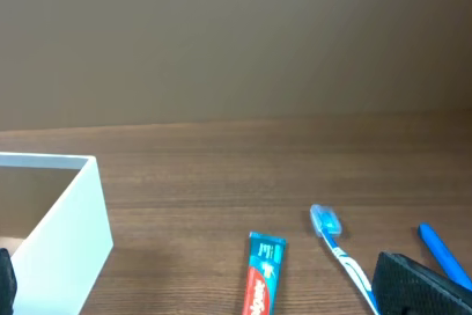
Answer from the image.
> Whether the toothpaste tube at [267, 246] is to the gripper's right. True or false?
true
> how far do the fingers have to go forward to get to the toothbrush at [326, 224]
Estimated 23 centimetres.
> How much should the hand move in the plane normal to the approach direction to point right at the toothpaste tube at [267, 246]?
It's 6 centimetres right and 17 centimetres down in the gripper's frame.
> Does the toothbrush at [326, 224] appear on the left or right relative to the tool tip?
Right, as far as I can tell.
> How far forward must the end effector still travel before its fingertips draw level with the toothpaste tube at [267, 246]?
About 20 centimetres.
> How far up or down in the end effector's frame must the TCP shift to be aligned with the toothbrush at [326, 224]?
The gripper's vertical error to the toothbrush at [326, 224], expressed in its own frame, is 17 centimetres down.
